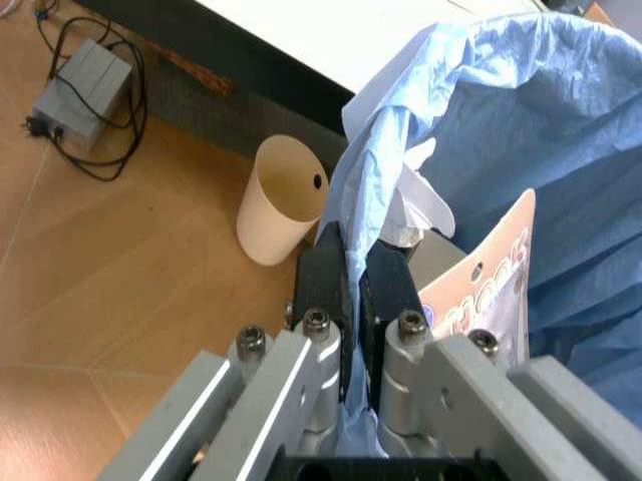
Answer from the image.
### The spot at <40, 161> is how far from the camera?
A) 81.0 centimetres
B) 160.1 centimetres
A)

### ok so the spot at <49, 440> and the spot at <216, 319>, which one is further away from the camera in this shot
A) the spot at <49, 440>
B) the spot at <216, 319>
B)

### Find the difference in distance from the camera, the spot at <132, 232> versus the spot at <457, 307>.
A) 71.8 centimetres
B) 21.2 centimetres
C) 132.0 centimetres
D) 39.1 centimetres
A)

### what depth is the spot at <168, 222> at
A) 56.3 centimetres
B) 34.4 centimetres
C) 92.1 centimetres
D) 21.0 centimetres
C)

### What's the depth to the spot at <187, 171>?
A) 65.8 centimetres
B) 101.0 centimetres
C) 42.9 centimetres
B)

